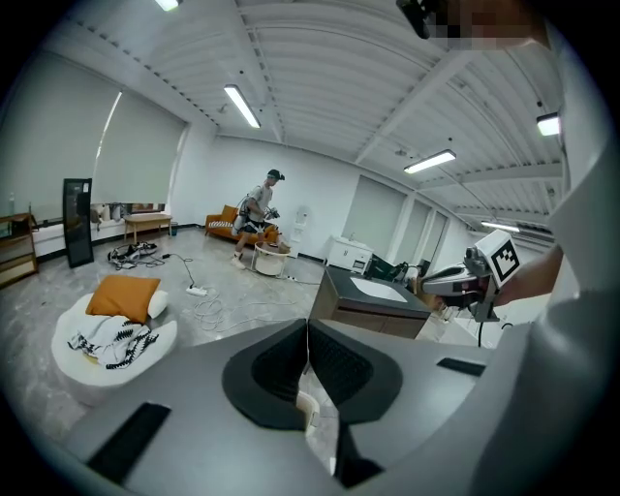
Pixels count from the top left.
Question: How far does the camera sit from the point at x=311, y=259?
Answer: 12.9 ft.

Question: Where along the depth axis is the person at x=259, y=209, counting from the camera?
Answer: 7.0 ft.

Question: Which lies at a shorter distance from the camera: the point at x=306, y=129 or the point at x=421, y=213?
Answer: The point at x=306, y=129.

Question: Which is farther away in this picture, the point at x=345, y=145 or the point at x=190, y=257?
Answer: The point at x=345, y=145.

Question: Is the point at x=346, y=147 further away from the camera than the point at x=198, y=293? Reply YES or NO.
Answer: YES.

